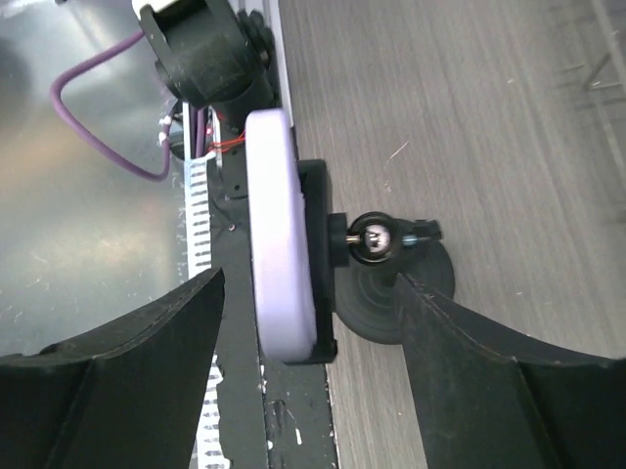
Q1. Depth reading at the phone at <283, 244> in cm? Answer in a sentence.
A1. The phone at <283, 244> has a depth from the camera of 10 centimetres.

Q2. Find the distance between the clamp at <319, 256> and the camera. Report lengths in cm. Answer in a sentence.
A2. In camera coordinates, the clamp at <319, 256> has a depth of 16 centimetres.

